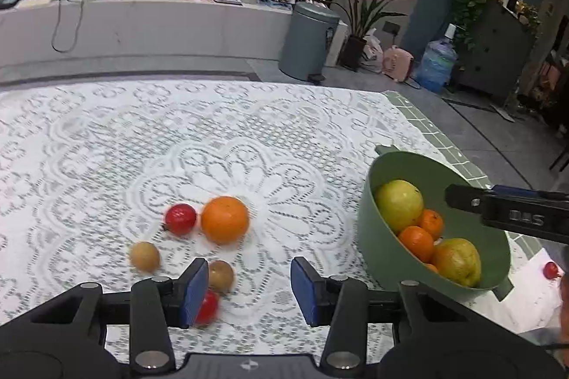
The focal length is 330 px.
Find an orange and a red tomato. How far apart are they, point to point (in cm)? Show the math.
Orange: pixel (224, 216), depth ≈ 30.0 cm
Red tomato: pixel (180, 218), depth ≈ 30.3 cm
Gap across the image ≈ 4.2 cm
Depth gap = 30.3 - 30.0 = 0.3 cm
Straight-line distance = √(gap across the image² + depth gap²) = √(4.2² + 0.3²) = 4.2 cm
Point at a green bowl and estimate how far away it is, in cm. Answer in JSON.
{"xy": [391, 263], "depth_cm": 26.9}
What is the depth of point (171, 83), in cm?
53.6
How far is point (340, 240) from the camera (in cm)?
35.3
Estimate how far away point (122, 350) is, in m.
0.219
